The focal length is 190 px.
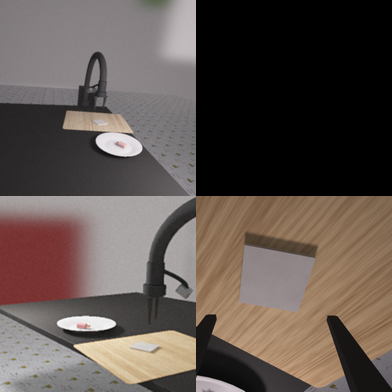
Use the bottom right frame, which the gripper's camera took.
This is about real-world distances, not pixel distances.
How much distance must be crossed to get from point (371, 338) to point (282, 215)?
0.681ft

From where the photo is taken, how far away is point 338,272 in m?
0.220

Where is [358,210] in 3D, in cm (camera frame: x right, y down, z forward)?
(5.8, -7.7, 18.4)

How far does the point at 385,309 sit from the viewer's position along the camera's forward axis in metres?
0.253

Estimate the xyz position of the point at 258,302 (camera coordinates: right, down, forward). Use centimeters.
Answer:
(-4.4, 1.1, 23.2)

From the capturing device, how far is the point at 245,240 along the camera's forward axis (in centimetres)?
19.3

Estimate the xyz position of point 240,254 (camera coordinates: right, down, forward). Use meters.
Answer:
(-0.059, -0.043, 0.201)

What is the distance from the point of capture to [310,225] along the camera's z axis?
189 millimetres

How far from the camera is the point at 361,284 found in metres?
0.231

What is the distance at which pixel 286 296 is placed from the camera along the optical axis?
22.8 cm

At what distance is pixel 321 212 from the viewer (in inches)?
7.19

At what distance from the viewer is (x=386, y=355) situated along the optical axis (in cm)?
142.9

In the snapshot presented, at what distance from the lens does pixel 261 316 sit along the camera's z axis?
25.2cm
